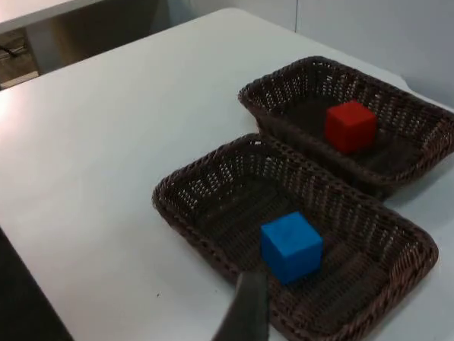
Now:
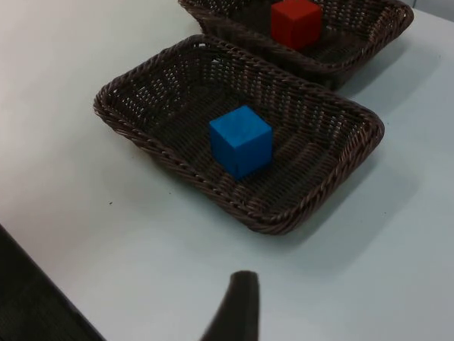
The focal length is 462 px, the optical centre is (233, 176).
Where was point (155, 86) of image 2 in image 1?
[210, 179]
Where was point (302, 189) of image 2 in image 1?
[349, 304]
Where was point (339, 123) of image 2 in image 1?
[391, 238]
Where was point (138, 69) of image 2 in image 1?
[196, 164]
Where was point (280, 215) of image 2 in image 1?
[328, 338]
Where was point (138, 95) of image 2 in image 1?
[193, 188]
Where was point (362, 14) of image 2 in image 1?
[417, 122]
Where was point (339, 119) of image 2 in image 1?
[391, 234]
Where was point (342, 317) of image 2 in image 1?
out of view
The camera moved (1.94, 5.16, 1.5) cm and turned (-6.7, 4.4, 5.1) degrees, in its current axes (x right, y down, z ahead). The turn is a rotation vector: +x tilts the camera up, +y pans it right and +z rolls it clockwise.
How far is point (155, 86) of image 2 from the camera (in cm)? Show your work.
In image 1: (210, 179)
Lens distortion: small
Without the rotation = (210, 179) rotated by (6.7, -4.4, -5.1) degrees = (172, 128)
Shift in y = 128 - 86 = 42 px
Pixels from centre = 128 - 176 = -48 px
Depth = (focal length * move down - pixels from centre * move ahead) / shift = (462 * 5.16 - (-48) * 1.5) / 42 = (2383.92 - (-72)) / 42 = 2455.92 / 42 = 58.5 cm
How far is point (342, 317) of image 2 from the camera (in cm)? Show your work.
In image 1: out of view, so can't triangulate
Estimated depth: about 40.9 cm
